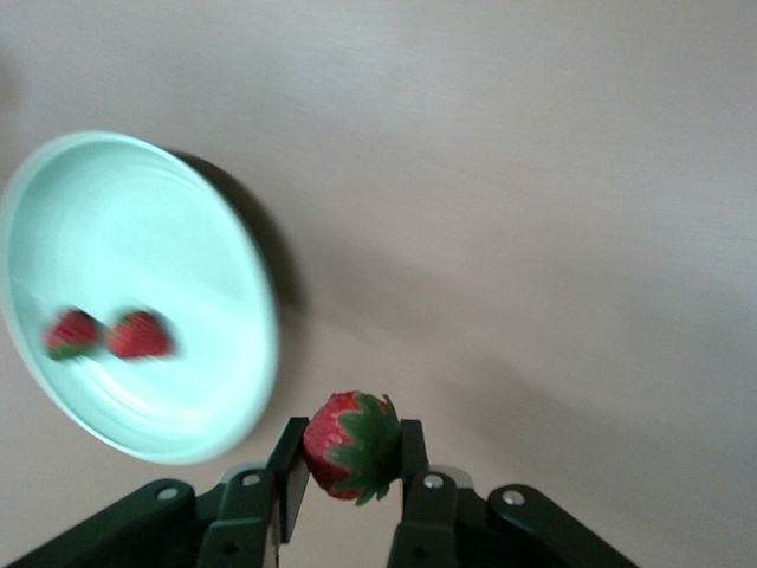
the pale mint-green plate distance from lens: 28 cm
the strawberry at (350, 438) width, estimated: 3 cm
